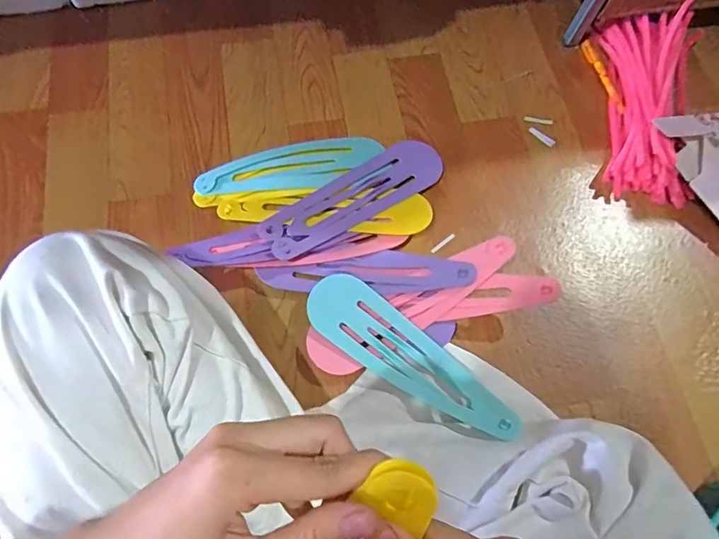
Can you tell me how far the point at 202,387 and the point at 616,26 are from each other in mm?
780

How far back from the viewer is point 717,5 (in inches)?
28.45

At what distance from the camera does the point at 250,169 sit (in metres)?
0.637

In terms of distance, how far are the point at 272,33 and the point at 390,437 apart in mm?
614

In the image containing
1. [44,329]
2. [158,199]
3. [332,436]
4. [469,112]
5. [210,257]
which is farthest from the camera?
[469,112]

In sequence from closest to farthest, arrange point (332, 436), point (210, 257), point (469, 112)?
1. point (332, 436)
2. point (210, 257)
3. point (469, 112)

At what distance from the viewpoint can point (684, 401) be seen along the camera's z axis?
585mm

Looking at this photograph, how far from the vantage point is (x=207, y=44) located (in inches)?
28.38

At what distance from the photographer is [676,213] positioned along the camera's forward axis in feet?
2.207

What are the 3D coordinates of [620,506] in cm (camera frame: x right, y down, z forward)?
(21.1, 19.2, 40.3)

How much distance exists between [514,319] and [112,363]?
1.485ft

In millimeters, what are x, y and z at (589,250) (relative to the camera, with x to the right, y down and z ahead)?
(294, -24, 637)

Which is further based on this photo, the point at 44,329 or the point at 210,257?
the point at 210,257

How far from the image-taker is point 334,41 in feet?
2.438

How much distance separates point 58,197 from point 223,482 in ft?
1.930

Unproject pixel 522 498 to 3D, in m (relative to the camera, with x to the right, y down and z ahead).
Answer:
(0.139, 0.196, 0.422)

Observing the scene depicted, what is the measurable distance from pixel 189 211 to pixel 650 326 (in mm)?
599

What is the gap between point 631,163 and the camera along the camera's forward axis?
664mm

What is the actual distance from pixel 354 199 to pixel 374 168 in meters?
0.057

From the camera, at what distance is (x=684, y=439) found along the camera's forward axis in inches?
22.31

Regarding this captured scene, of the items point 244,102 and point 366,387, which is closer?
point 366,387

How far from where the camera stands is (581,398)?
57.5 centimetres

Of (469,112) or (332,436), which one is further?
(469,112)
